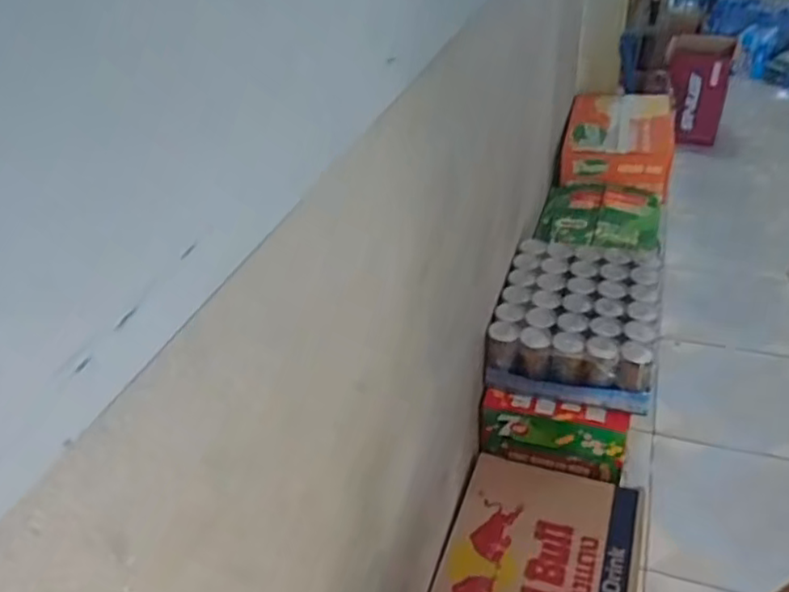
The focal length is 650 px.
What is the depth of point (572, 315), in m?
1.097
